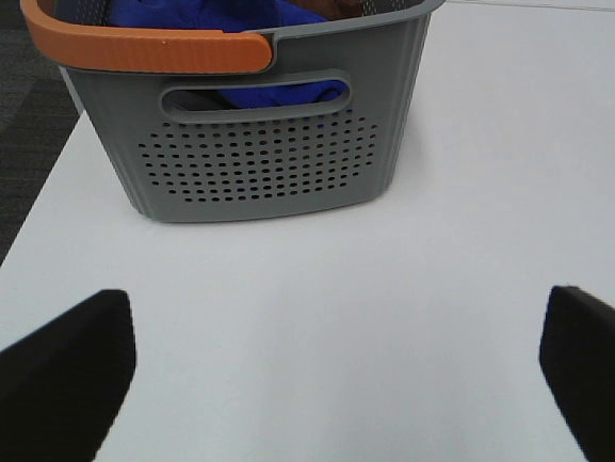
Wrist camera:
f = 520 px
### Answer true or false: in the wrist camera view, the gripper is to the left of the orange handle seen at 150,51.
False.

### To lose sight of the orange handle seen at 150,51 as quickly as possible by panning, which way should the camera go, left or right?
Right.

